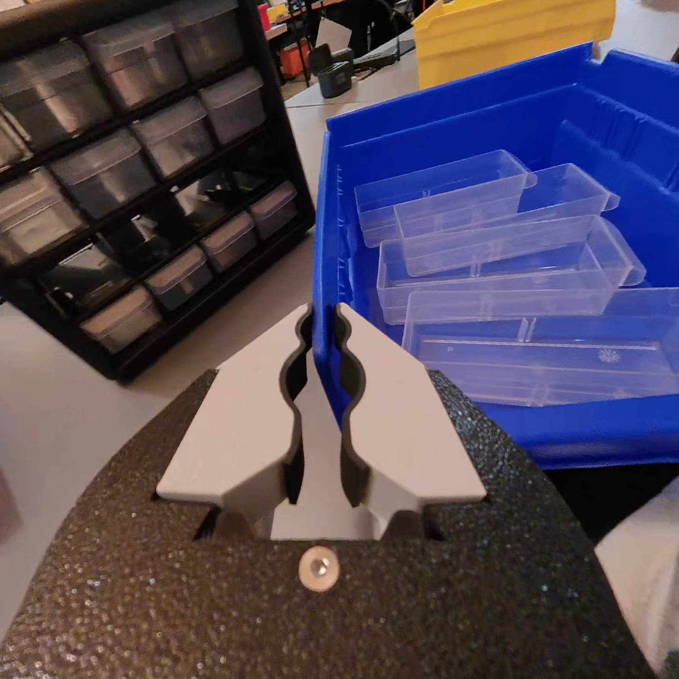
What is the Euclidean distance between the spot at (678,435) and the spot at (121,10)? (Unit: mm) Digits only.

343

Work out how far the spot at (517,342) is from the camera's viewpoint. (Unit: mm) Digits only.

214

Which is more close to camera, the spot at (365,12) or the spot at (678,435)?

spot at (678,435)

